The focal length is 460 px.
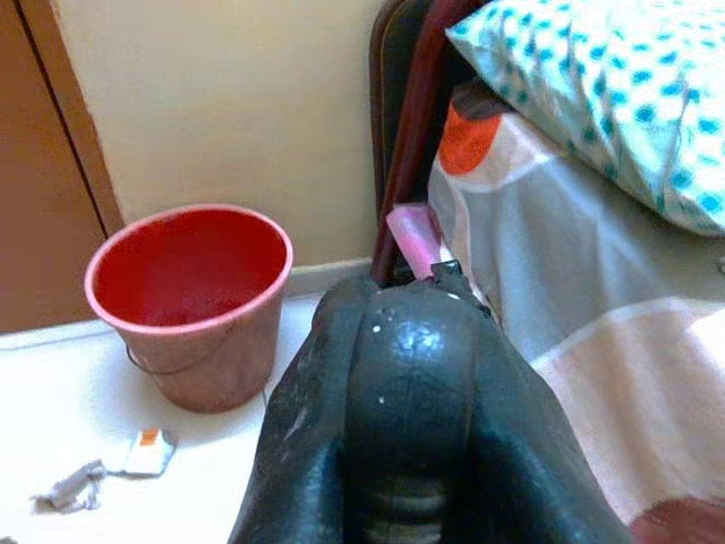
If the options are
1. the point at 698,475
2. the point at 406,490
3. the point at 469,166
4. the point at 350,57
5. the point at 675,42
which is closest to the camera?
the point at 406,490

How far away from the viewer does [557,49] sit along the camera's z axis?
46.5 centimetres

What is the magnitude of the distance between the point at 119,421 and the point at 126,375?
9.1 cm

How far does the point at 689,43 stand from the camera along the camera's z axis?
1.347 ft

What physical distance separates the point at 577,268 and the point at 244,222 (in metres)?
0.547

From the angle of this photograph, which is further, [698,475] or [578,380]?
[578,380]

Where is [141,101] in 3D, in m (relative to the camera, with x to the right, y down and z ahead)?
(-0.325, -0.235, 0.671)

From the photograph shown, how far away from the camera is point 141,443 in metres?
0.759

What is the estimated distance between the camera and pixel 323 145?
80.1 cm

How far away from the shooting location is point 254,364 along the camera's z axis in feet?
2.580

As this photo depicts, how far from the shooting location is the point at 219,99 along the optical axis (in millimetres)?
697

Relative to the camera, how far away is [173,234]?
79.9 centimetres

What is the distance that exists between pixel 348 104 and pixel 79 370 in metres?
0.688

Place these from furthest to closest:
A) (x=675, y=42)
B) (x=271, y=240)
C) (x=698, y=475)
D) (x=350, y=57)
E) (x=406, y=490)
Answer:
(x=271, y=240)
(x=350, y=57)
(x=675, y=42)
(x=698, y=475)
(x=406, y=490)

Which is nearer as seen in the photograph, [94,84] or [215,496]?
[94,84]

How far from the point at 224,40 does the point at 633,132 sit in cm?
52.8

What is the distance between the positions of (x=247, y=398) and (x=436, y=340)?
2.768ft

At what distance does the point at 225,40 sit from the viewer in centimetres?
64.4

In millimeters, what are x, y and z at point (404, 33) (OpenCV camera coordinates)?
(53, -320, 648)

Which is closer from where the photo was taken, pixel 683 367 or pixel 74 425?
pixel 683 367

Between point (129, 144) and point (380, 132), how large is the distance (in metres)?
0.388

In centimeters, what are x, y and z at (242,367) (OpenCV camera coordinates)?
(-20.2, 16.9, 76.5)

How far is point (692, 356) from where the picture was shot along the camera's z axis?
1.167ft
